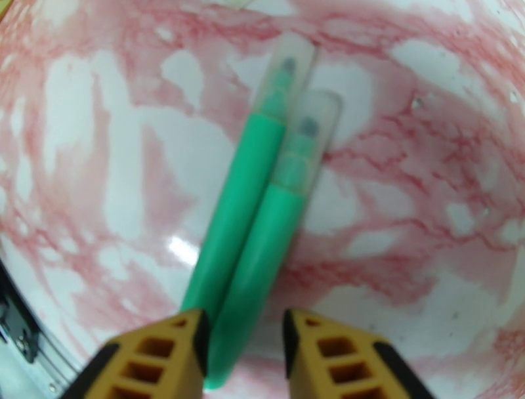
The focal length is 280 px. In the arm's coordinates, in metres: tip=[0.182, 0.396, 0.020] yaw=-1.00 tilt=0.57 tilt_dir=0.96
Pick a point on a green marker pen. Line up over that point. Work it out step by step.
Green marker pen: at (312, 125)
Spot straight below the gripper: (257, 321)
Error right in the image ≈ 0.020 m
Error up in the image ≈ 0.072 m
Image right, in the arm's axes = (cos(yaw), sin(yaw)) = (cos(-1.00), sin(-1.00)) = (0.540, -0.841)
Image up, in the arm's axes = (-sin(yaw), cos(yaw)) = (0.841, 0.540)
Move = error right · image right + error up · image up = 0.020 · (0.540, -0.841) + 0.072 · (0.841, 0.540) = (0.071, 0.022) m
Goal = tip + move = (0.182, 0.396) + (0.071, 0.022) = (0.253, 0.418) m
Distance to move = √(0.071² + 0.022²) = 0.074 m
Lined up before moving (within 0.02 m)? 0.074 ≥ 0.02, so no
